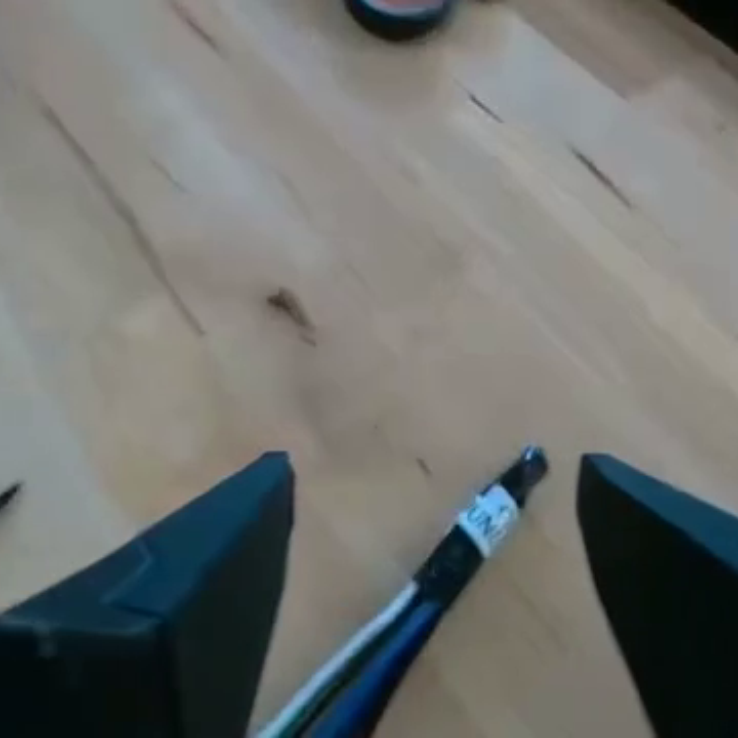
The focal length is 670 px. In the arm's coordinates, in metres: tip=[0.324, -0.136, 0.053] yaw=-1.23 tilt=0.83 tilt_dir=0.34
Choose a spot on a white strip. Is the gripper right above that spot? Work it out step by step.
White strip: at (488, 519)
Where the gripper would land: (424, 562)
Offset right in the image ~ 0.016 m
Offset up in the image ~ 0.010 m
Image right, in the arm's axes = (cos(yaw), sin(yaw)) = (cos(-1.23), sin(-1.23)) = (0.334, -0.942)
Image up, in the arm's axes = (-sin(yaw), cos(yaw)) = (0.942, 0.334)
Move = offset right * image right + offset up * image up = 0.016 * (0.334, -0.942) + 0.010 * (0.942, 0.334) = (0.015, -0.012) m
Goal = tip + move = (0.324, -0.136) + (0.015, -0.012) = (0.339, -0.148) m
Distance to move = sqrt(0.015**2 + (-0.012)**2) = 0.019 m
Lined up (within 0.02 m)? 0.019 < 0.02, so yes
